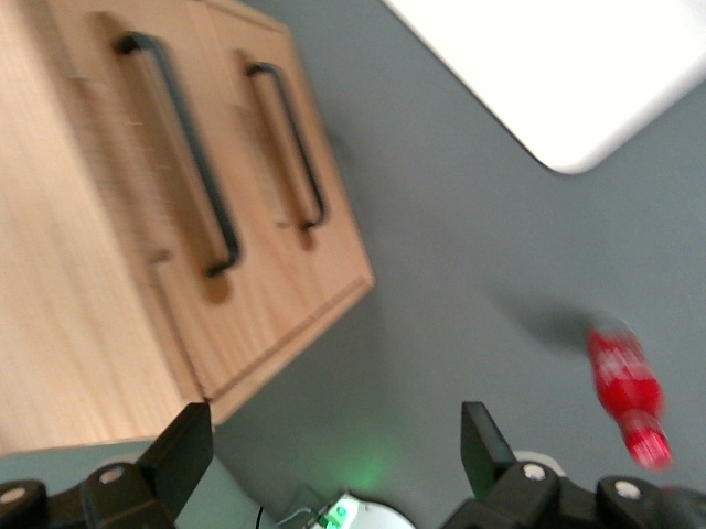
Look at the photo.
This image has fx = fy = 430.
camera to the spot at (469, 424) distance pls
Tell me briefly. Roughly 12.7 cm from the viewpoint.
Estimate the true distance between the spot at (222, 104) and the spot at (171, 132). Tell me briefly. About 8.7 cm apart.
In the actual world, the spot at (468, 470) is how far from the spot at (31, 313)? Tell me briefly. About 31.5 cm apart.
